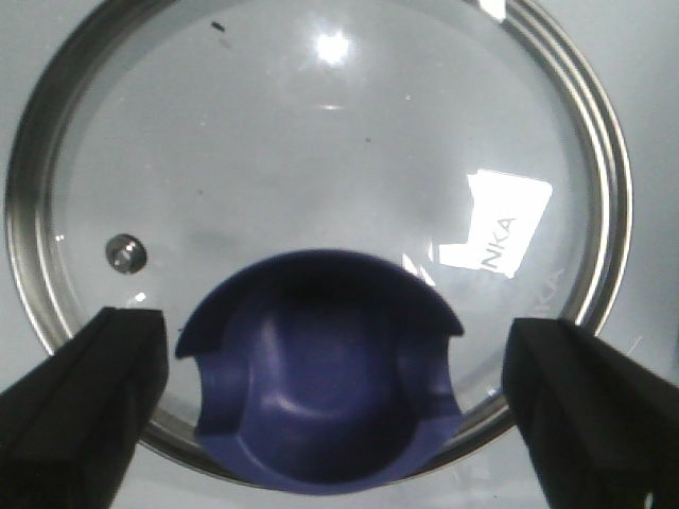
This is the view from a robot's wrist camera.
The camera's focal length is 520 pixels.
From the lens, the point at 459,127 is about 0.145m away.
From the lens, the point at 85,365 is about 0.084m away.
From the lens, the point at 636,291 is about 0.169m away.
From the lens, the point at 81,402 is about 0.076m away.
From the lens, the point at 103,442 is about 0.074m away.
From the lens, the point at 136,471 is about 0.186m away.
